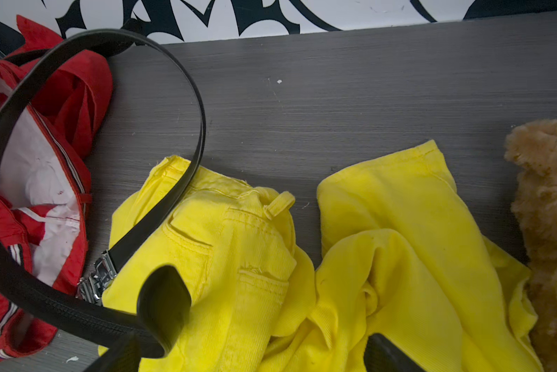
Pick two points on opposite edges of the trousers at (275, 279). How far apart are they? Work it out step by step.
Real size: about 39.1 cm
Endpoints: (115, 279), (526, 279)
Apparent size = 526 - 115 = 411 px
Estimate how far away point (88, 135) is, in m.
0.403
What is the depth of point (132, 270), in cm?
24.7
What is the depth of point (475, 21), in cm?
35.1
